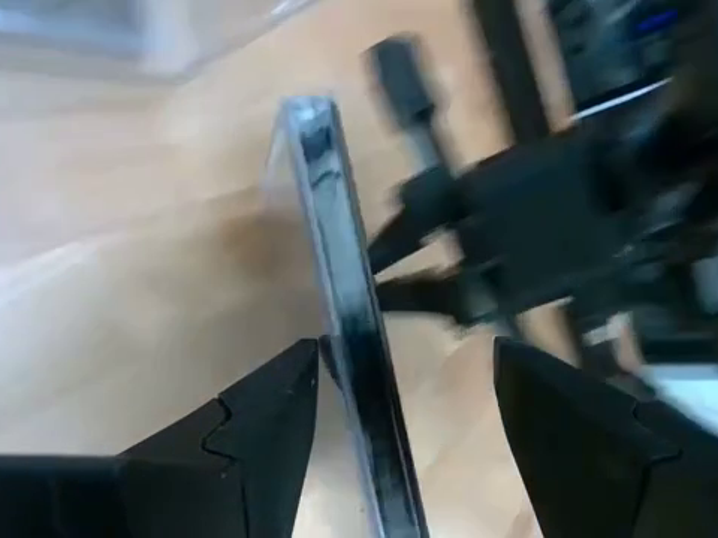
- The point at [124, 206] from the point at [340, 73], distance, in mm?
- 166 mm
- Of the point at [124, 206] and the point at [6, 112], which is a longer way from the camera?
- the point at [124, 206]
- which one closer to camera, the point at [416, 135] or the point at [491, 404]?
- the point at [416, 135]
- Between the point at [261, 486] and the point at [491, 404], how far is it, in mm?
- 329 mm
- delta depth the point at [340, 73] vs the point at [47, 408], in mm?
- 138 mm
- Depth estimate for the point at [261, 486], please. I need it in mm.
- 65 mm
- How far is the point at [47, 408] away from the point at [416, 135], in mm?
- 179 mm
